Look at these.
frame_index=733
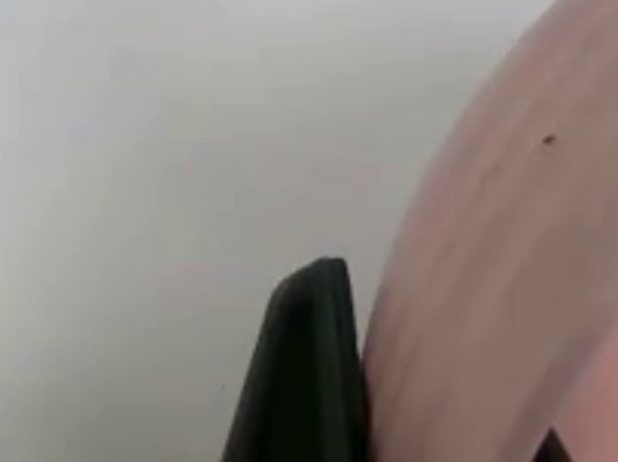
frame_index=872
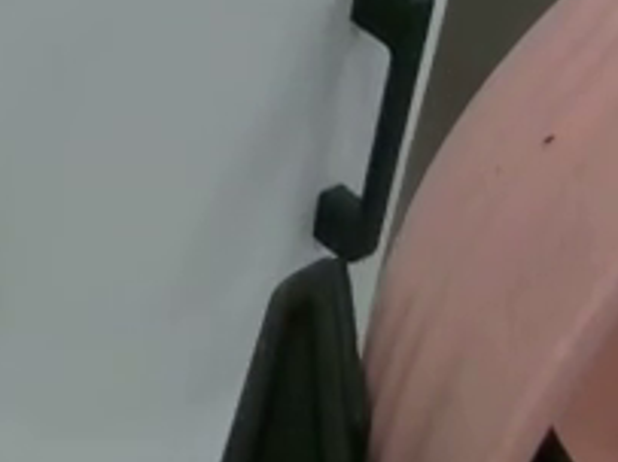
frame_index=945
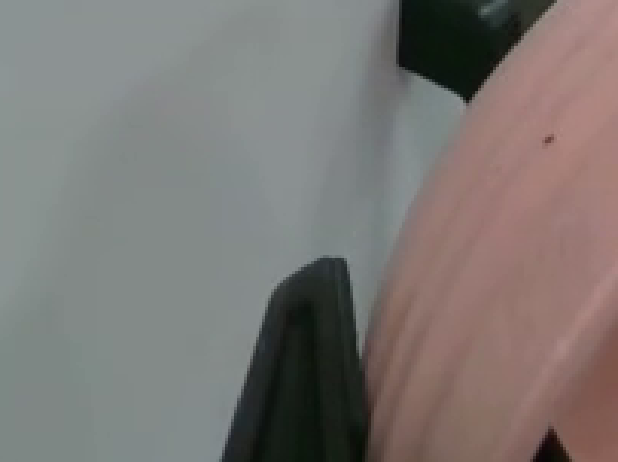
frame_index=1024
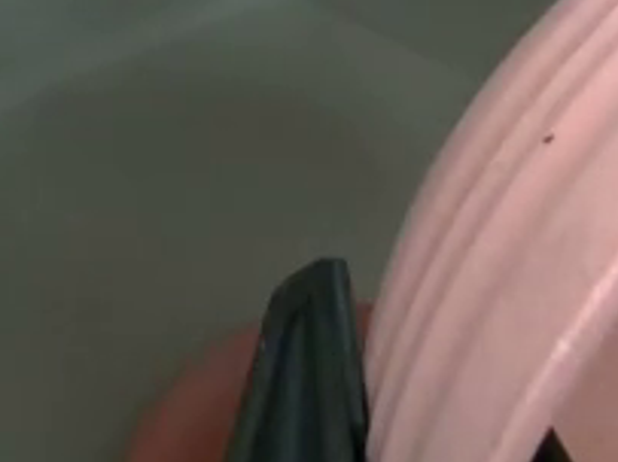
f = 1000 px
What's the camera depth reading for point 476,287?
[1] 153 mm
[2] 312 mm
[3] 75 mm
3
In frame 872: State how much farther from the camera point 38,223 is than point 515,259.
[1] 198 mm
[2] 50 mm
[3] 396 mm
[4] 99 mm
1
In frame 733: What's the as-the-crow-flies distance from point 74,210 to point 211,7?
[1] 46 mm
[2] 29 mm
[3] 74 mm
3
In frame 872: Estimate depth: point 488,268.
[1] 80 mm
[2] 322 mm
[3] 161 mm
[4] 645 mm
1
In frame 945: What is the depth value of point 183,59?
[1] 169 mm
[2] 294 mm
1
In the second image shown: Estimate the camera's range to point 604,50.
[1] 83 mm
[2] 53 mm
1
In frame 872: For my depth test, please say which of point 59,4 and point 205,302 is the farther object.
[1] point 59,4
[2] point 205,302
2
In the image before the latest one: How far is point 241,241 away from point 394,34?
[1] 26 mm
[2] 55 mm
2
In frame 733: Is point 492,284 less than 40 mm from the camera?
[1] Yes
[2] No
2
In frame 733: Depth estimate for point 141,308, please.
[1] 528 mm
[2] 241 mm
2
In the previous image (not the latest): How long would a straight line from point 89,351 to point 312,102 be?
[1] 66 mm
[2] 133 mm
1
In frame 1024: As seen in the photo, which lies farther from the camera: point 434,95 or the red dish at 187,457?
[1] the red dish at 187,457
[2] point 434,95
2
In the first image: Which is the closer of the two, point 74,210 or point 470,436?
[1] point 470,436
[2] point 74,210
1
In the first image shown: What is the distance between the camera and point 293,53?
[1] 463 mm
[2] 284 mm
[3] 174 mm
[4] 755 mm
2
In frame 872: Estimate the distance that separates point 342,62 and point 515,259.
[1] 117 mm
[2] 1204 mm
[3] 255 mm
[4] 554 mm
3
